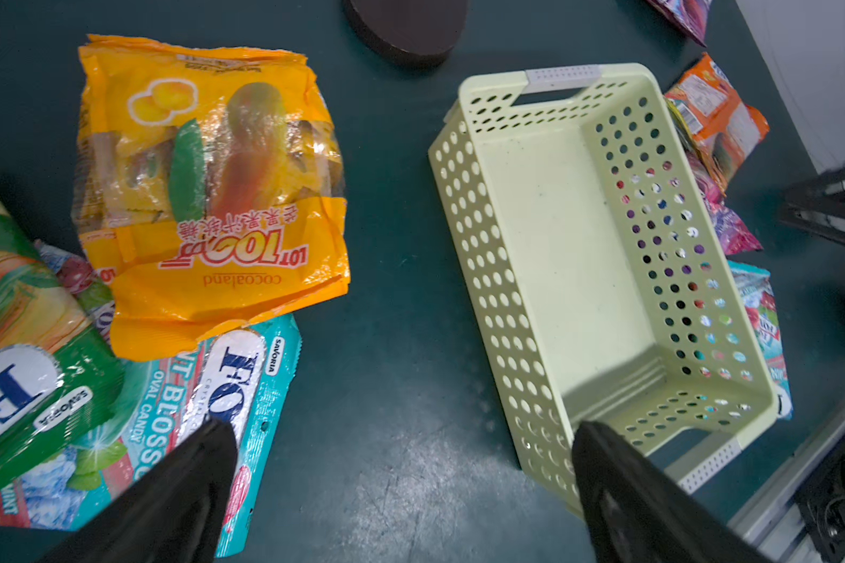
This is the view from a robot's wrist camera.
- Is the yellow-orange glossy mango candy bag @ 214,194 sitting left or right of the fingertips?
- Left
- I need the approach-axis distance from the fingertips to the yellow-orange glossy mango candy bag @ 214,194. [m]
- 0.140 m
